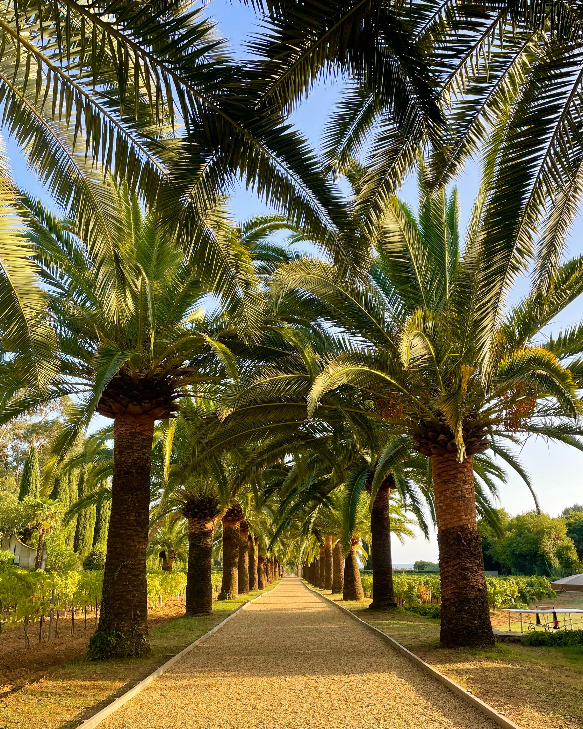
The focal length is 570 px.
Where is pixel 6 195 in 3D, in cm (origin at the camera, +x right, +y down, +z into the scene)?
(-289, -171, 574)

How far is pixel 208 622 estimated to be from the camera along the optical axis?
14.9 meters

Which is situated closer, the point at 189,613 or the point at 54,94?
the point at 54,94

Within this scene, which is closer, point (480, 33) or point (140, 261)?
point (480, 33)

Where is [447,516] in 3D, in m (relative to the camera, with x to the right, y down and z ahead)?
(2.72, 2.65, 9.82)

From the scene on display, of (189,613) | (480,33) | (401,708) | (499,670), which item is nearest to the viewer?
(480,33)

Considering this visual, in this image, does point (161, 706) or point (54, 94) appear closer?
point (54, 94)

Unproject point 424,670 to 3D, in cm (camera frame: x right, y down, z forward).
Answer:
(182, 420, 775)

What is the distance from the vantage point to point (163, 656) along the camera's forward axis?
9.19m

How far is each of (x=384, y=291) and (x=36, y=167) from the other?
20.8 ft

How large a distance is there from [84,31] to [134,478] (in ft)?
23.1

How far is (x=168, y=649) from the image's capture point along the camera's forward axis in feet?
32.9

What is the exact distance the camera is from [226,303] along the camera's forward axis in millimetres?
6727

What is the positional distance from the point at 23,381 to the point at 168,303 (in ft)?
9.44

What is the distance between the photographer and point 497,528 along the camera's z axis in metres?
14.6

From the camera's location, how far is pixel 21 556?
4538 centimetres

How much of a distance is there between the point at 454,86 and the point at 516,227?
1503 millimetres

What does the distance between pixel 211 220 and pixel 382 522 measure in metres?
14.1

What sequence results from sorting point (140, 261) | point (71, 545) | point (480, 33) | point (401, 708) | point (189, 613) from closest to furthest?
point (480, 33) < point (401, 708) < point (140, 261) < point (189, 613) < point (71, 545)

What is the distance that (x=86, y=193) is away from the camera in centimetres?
632

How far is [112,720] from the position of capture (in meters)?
5.48

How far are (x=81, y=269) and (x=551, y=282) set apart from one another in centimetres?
714

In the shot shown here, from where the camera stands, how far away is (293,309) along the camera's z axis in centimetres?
1064
